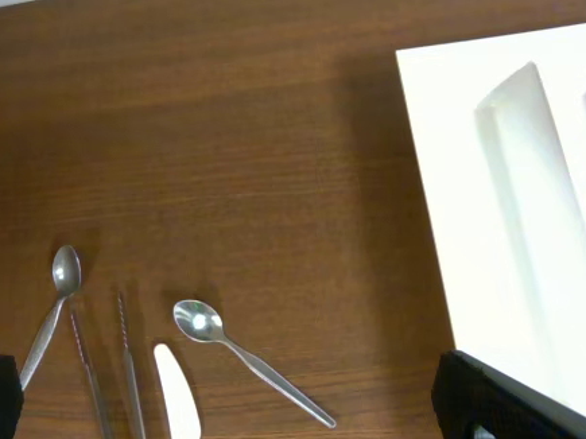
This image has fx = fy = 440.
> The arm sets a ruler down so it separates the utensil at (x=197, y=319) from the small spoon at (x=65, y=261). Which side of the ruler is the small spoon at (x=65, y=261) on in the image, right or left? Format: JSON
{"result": "left"}
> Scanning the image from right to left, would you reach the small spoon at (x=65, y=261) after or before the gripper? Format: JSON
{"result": "after"}
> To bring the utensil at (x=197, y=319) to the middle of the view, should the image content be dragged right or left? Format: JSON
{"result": "right"}
